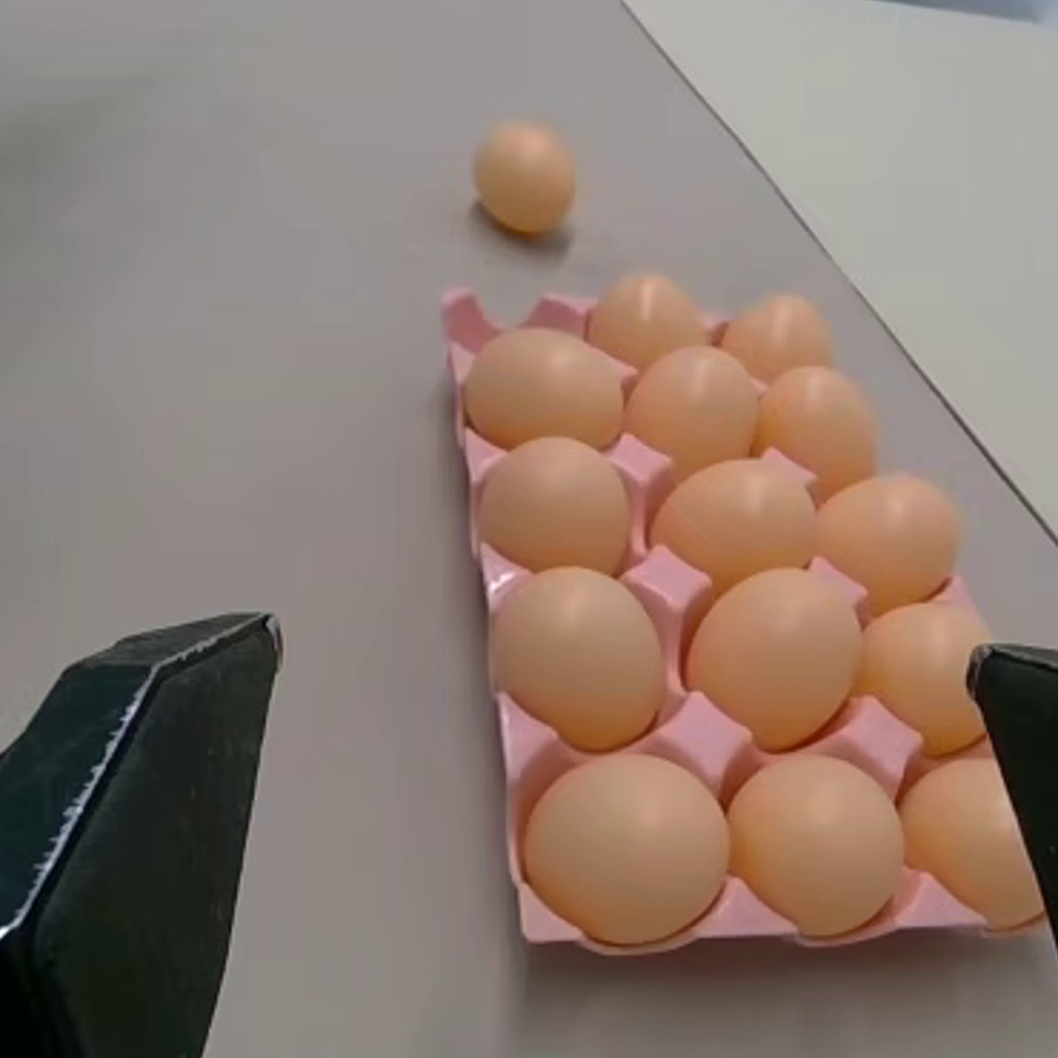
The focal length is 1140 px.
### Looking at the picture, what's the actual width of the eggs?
4.2 cm

